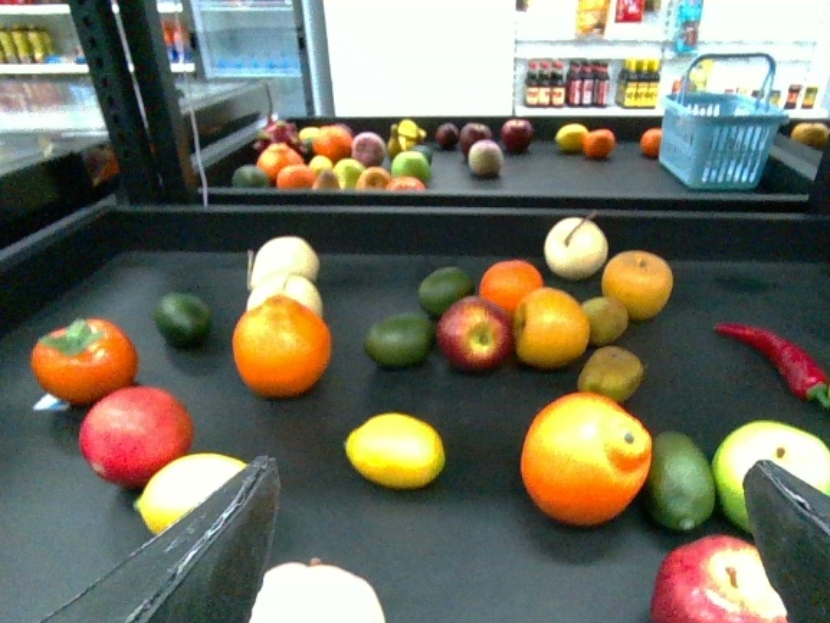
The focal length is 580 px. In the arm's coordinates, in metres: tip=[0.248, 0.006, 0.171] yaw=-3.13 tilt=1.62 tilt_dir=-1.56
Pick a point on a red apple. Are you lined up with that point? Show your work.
Red apple: pixel (721, 619)
Spot straight below the gripper: below the image
Offset right in the image ≈ 0.126 m
Offset up in the image ≈ 0.128 m
Image right, in the arm's axes = (cos(yaw), sin(yaw)) = (cos(-3.13), sin(-3.13)) = (-1.000, -0.012)
Image up, in the arm's axes = (-sin(yaw), cos(yaw)) = (0.012, -1.000)
Move = offset right × image right + offset up × image up = 0.126 × (-1.000, -0.012) + 0.128 × (0.012, -1.000) = (-0.124, -0.130) m
Goal = tip + move = (0.248, 0.006) + (-0.124, -0.130) = (0.124, -0.124) m
Length of the move = √((-0.124)² + (-0.130)²) = 0.180 m
Lined up (within 0.02 m)? 0.180 ≥ 0.02, so no
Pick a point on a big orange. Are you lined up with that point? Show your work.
Big orange: pixel (586, 458)
Spot straight below the gripper: below the image
Offset right in the image ≈ 0.077 m
Offset up in the image ≈ 0.254 m
Image right, in the arm's axes = (cos(yaw), sin(yaw)) = (cos(-3.13), sin(-3.13)) = (-1.000, -0.012)
Image up, in the arm's axes = (-sin(yaw), cos(yaw)) = (0.012, -1.000)
Move = offset right × image right + offset up × image up = 0.077 × (-1.000, -0.012) + 0.254 × (0.012, -1.000) = (-0.074, -0.255) m
Goal = tip + move = (0.248, 0.006) + (-0.074, -0.255) = (0.174, -0.249) m
Length of the move = √((-0.074)² + (-0.255)²) = 0.266 m
Lined up (within 0.02 m)? 0.266 ≥ 0.02, so no
